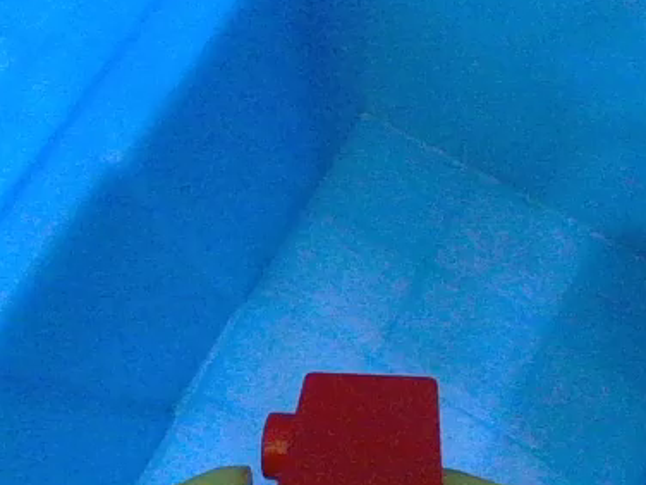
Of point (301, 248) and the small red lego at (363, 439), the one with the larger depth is point (301, 248).
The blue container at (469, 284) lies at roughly 200 mm from the camera.
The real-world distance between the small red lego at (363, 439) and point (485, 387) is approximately 121 mm.
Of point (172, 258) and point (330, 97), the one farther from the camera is point (330, 97).
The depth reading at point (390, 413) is 86 mm.
